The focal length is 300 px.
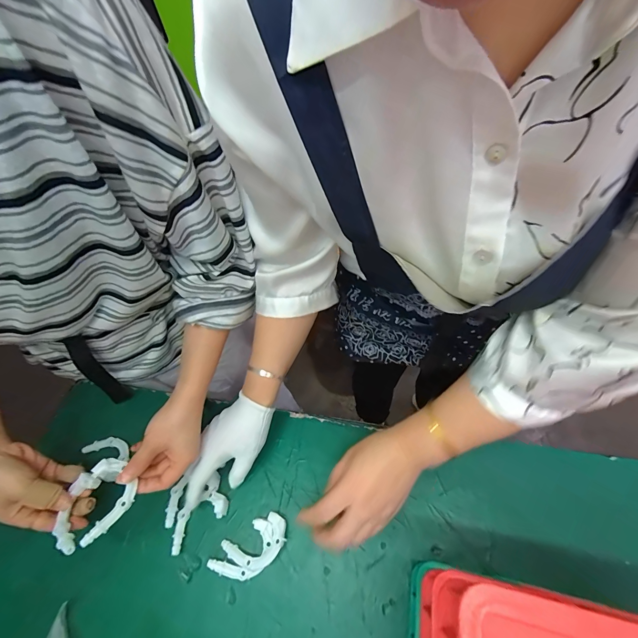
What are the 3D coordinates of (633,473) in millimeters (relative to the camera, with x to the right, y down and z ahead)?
(419, 206, 405)

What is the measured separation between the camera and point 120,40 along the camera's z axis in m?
0.201

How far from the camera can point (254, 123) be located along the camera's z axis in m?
0.206

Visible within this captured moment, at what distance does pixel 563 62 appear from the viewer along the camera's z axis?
0.467ft

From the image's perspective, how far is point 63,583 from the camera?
392mm

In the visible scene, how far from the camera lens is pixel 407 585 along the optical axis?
0.360 meters

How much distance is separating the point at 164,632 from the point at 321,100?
0.567 m

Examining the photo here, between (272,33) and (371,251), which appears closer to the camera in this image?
(272,33)

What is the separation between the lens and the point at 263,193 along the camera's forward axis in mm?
290

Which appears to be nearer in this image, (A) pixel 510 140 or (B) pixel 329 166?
(A) pixel 510 140

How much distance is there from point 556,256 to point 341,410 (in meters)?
1.153

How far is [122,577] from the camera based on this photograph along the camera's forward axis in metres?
0.396

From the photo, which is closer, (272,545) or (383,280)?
(383,280)

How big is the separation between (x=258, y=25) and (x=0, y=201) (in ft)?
0.747

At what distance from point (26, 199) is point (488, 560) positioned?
22.95 inches

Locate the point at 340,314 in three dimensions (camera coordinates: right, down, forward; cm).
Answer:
(3.8, -0.8, 54.7)

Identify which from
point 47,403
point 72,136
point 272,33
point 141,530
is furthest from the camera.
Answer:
point 47,403

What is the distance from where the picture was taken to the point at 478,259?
0.227 m

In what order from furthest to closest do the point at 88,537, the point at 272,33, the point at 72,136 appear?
the point at 88,537, the point at 72,136, the point at 272,33

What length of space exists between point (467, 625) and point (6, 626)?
1.767 ft

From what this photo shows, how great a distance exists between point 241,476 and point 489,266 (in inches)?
15.46

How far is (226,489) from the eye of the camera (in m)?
0.435

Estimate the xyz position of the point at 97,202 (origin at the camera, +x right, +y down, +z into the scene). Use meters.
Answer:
(-0.182, -0.096, 0.250)
